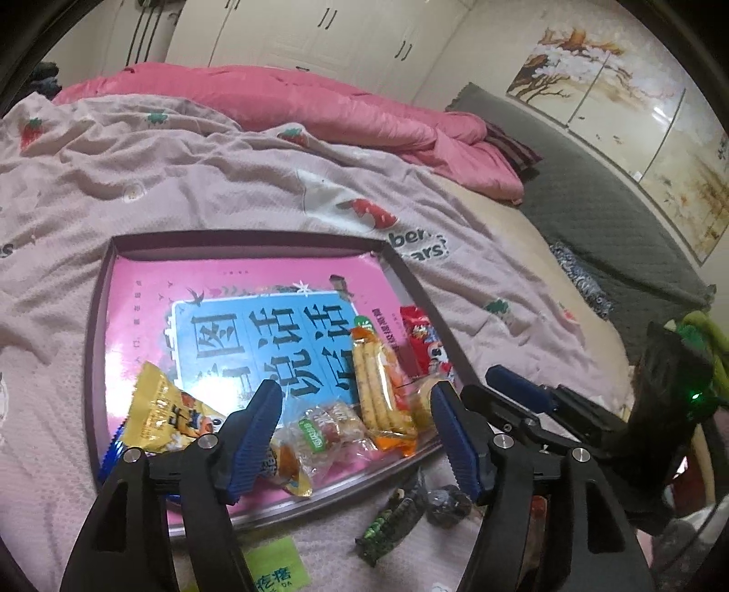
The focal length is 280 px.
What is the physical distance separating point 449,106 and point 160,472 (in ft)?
8.053

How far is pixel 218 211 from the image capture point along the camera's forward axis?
27.7cm

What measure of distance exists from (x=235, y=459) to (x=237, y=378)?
4.90 inches

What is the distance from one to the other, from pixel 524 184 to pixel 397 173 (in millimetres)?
1277

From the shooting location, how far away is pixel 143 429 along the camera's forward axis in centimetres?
8.4

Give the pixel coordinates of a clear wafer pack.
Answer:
(326,426)

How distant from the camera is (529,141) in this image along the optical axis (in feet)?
4.170

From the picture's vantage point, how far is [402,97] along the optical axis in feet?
7.308

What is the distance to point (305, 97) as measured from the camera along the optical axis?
543 millimetres

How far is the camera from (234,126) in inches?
16.96

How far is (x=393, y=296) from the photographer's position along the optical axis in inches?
12.22

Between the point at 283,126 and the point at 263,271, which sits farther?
the point at 283,126

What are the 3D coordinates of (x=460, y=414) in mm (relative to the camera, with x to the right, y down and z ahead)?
(37, 37, 92)

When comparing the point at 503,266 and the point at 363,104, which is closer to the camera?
the point at 503,266

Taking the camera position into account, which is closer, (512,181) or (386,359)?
(386,359)

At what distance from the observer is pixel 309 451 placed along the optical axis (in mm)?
146

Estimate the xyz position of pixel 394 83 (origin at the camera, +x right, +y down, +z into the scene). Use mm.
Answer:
(350, -2238, 2069)

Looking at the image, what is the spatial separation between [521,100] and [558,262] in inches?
55.62
